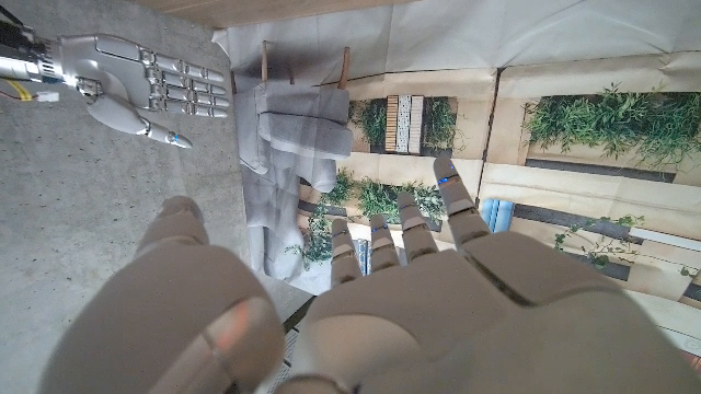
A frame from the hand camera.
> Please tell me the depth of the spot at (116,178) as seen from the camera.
Approximately 73.4 cm.
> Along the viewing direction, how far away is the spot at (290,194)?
Approximately 88.5 cm.
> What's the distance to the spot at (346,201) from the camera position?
Approximately 74.4 cm.
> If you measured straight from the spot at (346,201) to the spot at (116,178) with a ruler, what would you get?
Approximately 69.6 cm.
